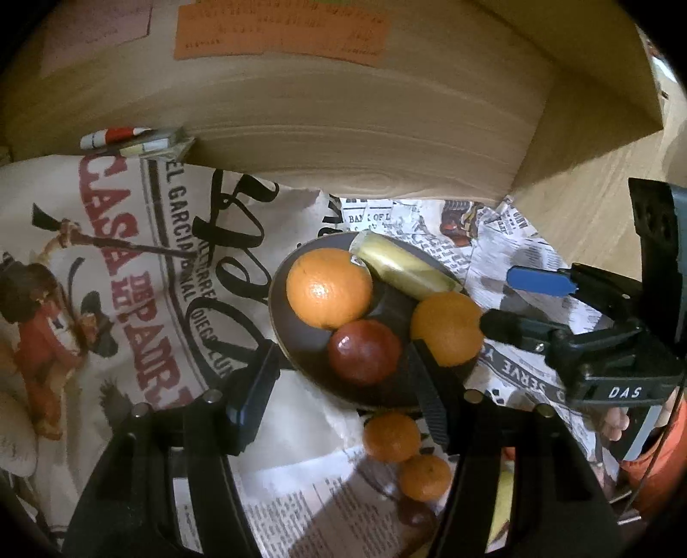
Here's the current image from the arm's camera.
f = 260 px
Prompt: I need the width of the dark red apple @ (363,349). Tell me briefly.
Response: roughly 1.8 inches

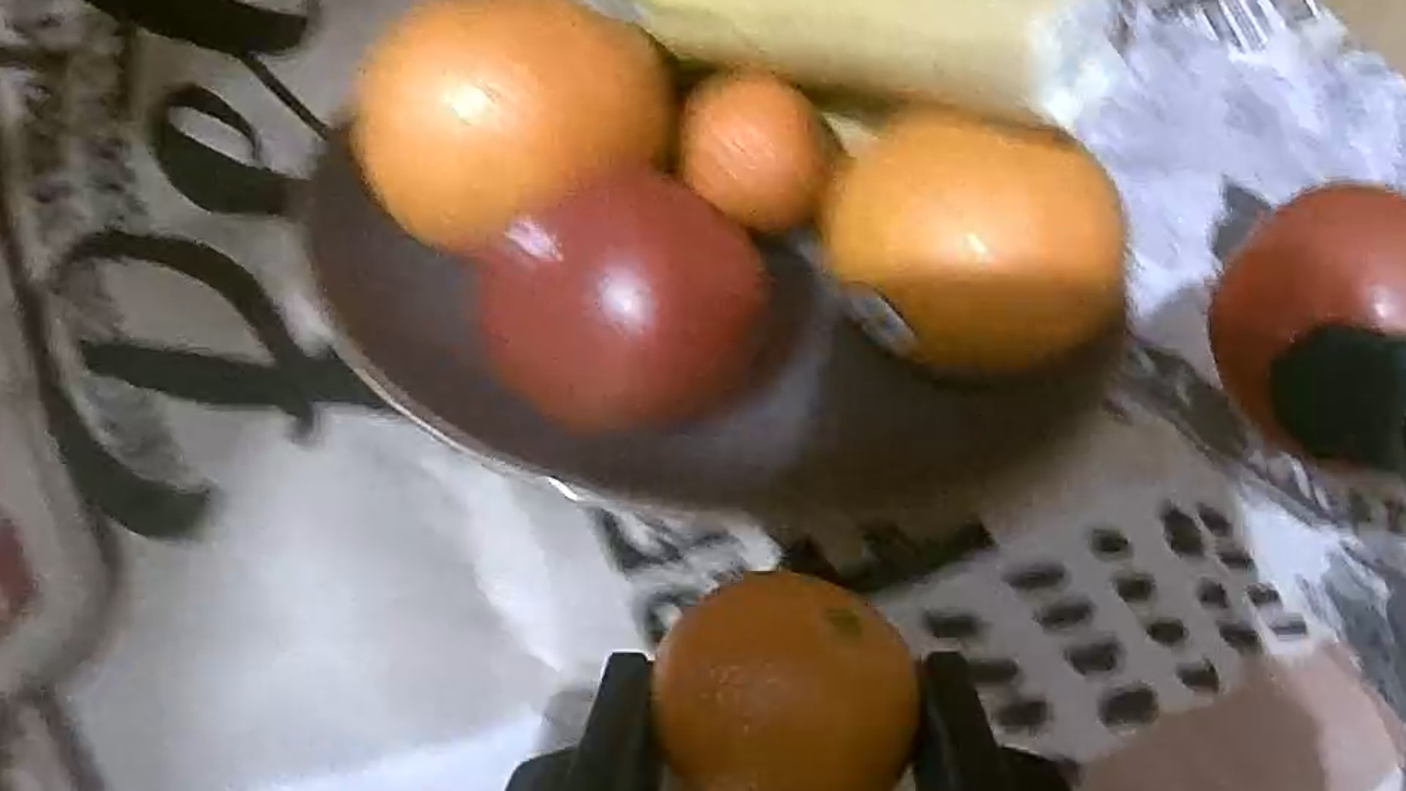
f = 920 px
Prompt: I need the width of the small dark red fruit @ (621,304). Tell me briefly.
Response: roughly 1.9 inches

